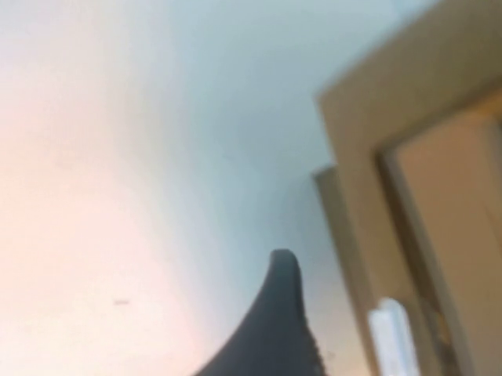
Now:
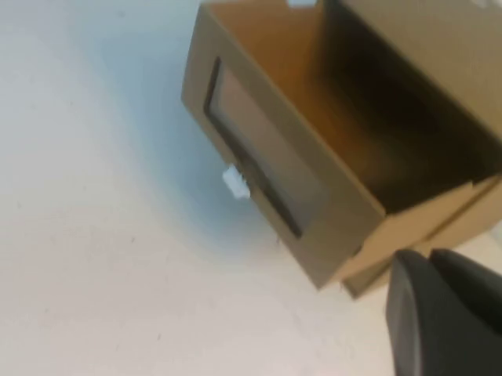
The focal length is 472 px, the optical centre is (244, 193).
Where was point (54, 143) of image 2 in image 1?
[35, 65]
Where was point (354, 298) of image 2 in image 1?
out of view
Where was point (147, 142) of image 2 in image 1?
[184, 119]
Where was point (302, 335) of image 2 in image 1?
out of view
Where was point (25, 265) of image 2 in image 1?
out of view
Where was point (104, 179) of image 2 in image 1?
[99, 165]
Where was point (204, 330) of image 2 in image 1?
out of view
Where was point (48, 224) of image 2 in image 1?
out of view
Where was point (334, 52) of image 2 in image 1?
out of view
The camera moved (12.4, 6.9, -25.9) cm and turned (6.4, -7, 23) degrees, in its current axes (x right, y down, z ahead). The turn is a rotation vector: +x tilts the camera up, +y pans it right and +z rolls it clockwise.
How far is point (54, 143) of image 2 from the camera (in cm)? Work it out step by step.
Same point in image 1: (35, 65)
Lens distortion: small
Without the rotation = (35, 65) rotated by (-6.4, 7, -23) degrees = (81, 198)
Disparity in y = 198 - 143 = 55 px
Pixels from centre = 198 - 193 = 5 px
Depth = (focal length × move down - pixels from centre × move ahead) / disparity = (472 × 6.9 - 5 × (-25.9)) / 55 = (3256.8 - (-129.5)) / 55 = 3386.3 / 55 = 61.6 cm
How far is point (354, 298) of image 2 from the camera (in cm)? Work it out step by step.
Same point in image 1: out of view, so can't triangulate
Estimated depth ≈ 61.4 cm
